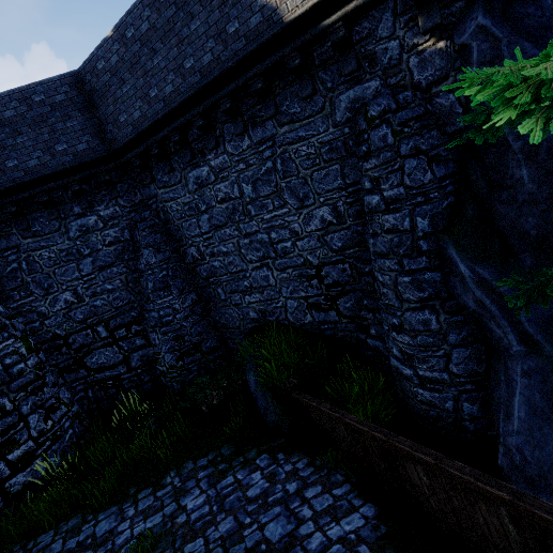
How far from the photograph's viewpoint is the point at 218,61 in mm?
7628

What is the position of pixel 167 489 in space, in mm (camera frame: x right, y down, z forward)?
(-2321, 4515, 7345)

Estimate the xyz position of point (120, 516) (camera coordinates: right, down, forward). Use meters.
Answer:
(-3.20, 4.89, 7.06)

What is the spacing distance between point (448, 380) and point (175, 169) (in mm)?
8920

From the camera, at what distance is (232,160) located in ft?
29.7

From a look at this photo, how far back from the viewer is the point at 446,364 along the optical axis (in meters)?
6.30

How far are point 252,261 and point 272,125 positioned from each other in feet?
12.3

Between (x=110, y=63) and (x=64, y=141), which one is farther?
(x=64, y=141)

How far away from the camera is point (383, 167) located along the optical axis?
6.54 m

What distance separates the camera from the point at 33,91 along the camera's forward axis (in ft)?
33.0

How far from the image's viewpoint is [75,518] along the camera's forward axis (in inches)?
293

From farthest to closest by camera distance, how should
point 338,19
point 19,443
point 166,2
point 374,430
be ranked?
point 19,443 → point 166,2 → point 338,19 → point 374,430

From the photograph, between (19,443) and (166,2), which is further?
(19,443)

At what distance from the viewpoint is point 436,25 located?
18.6ft

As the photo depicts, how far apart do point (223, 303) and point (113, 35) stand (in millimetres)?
8111

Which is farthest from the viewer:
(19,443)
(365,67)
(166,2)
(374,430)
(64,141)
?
(64,141)

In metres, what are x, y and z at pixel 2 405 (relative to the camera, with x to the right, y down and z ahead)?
(-7.05, 3.32, 8.79)

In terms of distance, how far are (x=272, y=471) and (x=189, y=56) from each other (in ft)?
30.5

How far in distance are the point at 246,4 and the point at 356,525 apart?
372 inches

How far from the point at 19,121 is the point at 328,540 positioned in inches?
512

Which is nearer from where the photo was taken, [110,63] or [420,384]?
[420,384]

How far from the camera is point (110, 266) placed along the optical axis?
11.7 meters

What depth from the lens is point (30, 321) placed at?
37.9ft
